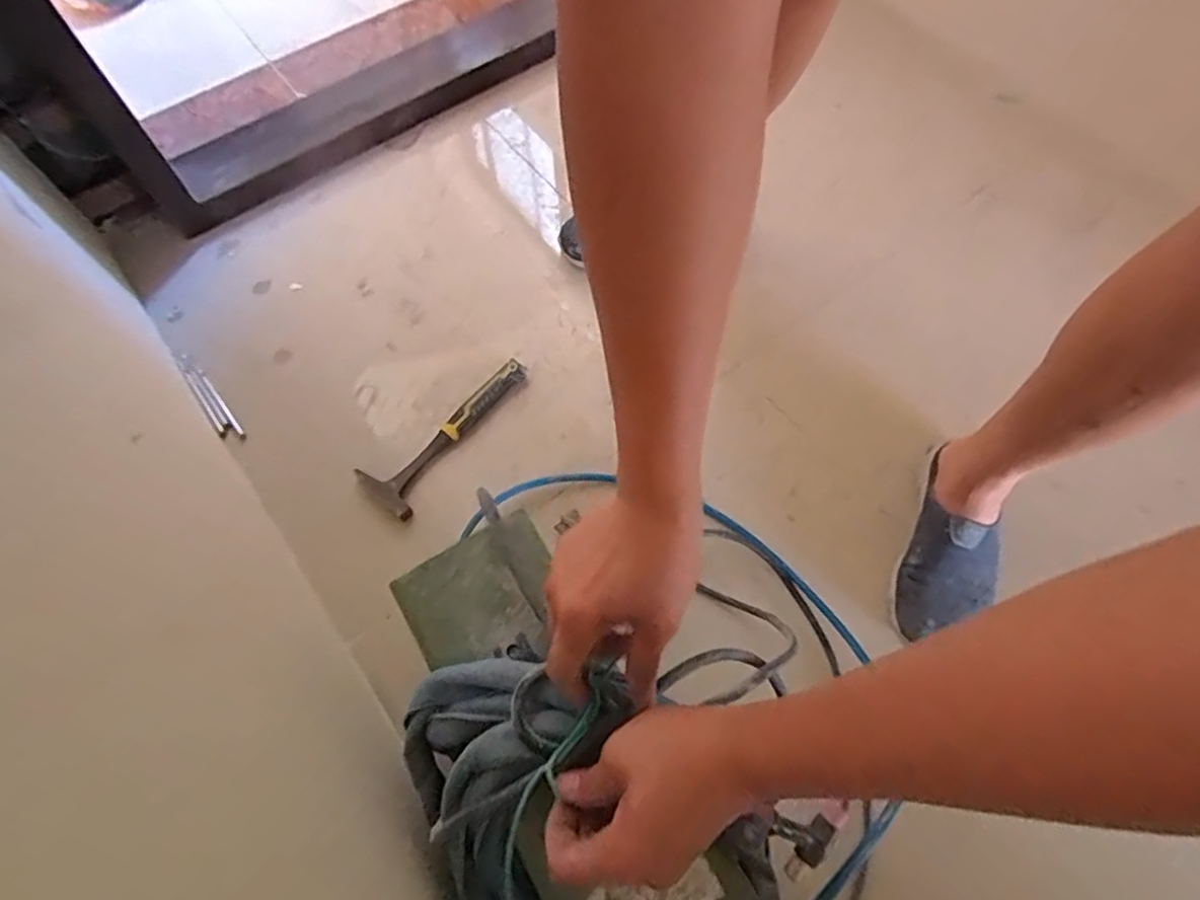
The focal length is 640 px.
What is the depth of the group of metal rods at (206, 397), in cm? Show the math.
Opposite edges: (179, 355), (234, 437)
Actual size across the line of sight: about 14.0 cm
Size in pixels = sqrt((234 - 179)^2 + (437 - 355)^2) = 99 px
Distance from the camera = focal length * actual size / size in pixels = 640 * 14.0 / 99 = 90.5 cm
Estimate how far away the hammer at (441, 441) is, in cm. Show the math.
Opposite edges: (361, 487), (526, 369)
Actual size across the line of sight: about 27.5 cm
Size in pixels = sqrt((526 - 361)^2 + (487 - 369)^2) = 203 px
Distance from the camera = focal length * actual size / size in pixels = 640 * 27.5 / 203 = 86.7 cm
